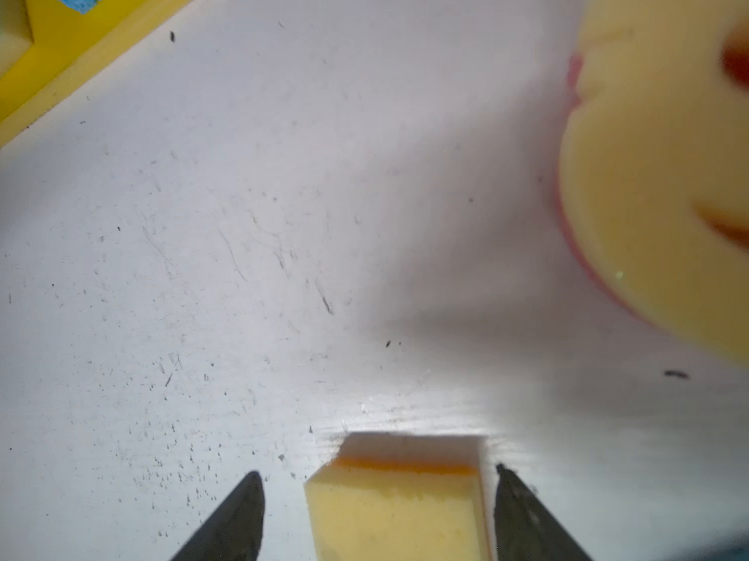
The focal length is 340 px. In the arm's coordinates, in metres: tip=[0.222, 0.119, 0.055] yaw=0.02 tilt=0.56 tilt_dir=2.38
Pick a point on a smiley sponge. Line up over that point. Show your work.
Smiley sponge: at (709, 171)
Going straight down, the gripper lands at: (428, 418)
Error right in the image ≈ 0.070 m
Error up in the image ≈ 0.077 m
Image right, in the arm's axes = (cos(yaw), sin(yaw)) = (cos(0.02), sin(0.02)) = (1.000, 0.020)
Image up, in the arm's axes = (-sin(yaw), cos(yaw)) = (-0.020, 1.000)
Move = error right × image right + error up × image up = 0.070 × (1.000, 0.020) + 0.077 × (-0.020, 1.000) = (0.068, 0.078) m
Target = tip + move = (0.222, 0.119) + (0.068, 0.078) = (0.290, 0.197) m
Length of the move = √(0.068² + 0.078²) = 0.103 m
Lined up before moving (within 0.02 m)? 0.103 ≥ 0.02, so no
